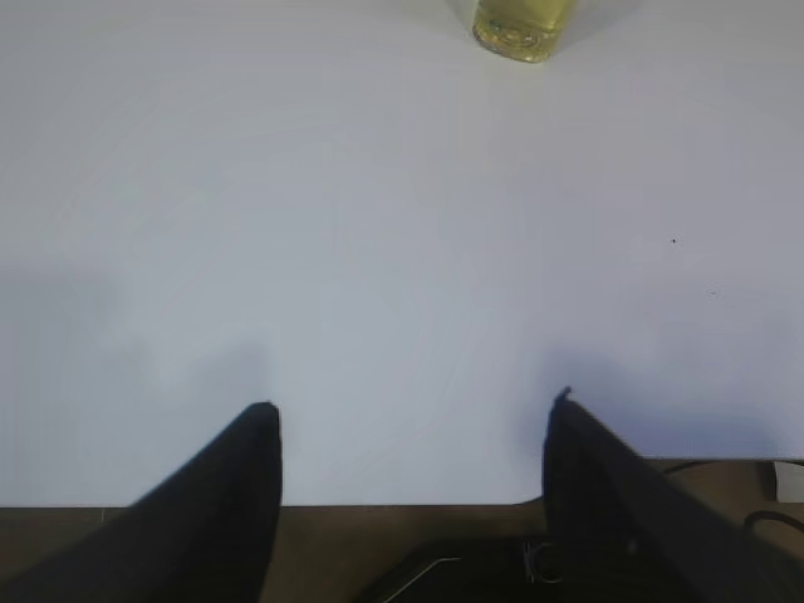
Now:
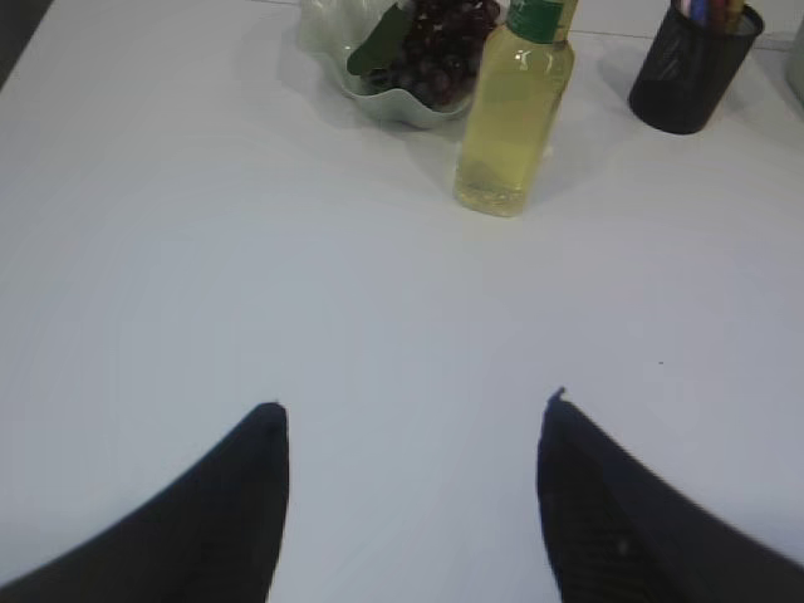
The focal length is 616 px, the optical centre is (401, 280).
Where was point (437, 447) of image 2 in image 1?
[436, 327]
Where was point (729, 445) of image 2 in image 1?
[732, 331]
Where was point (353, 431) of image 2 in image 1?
[352, 308]
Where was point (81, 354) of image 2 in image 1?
[65, 218]
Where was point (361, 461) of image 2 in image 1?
[359, 339]
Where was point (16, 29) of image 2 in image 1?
out of view
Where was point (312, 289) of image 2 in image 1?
[309, 148]
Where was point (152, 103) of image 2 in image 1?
out of view
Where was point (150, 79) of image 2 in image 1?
out of view
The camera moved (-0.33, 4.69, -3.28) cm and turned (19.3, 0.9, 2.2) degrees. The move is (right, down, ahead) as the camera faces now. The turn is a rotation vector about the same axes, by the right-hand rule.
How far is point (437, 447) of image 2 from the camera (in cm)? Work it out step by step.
In image 1: (436, 327)
Lens distortion: small
With the camera's turn undone = (436, 327) rotated by (-19.3, -0.9, -2.2) degrees = (435, 548)
Parallax in y = 548 - 447 = 101 px
Pixels from centre = 548 - 280 = 268 px
Depth = (focal length × move down - pixels from centre × move ahead) / parallax = (616 × 4.69 - 268 × (-3.28)) / 101 = (2889.04 - (-879.04)) / 101 = 3768.08 / 101 = 37.3 cm
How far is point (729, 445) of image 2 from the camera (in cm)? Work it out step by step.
In image 1: (732, 331)
Lens distortion: small
With the camera's turn undone = (732, 331) rotated by (-19.3, -0.9, -2.2) degrees = (754, 539)
Parallax in y = 539 - 445 = 94 px
Pixels from centre = 539 - 280 = 259 px
Depth = (focal length × move down - pixels from centre × move ahead) / parallax = (616 × 4.69 - 259 × (-3.28)) / 94 = (2889.04 - (-849.52)) / 94 = 3738.56 / 94 = 39.8 cm
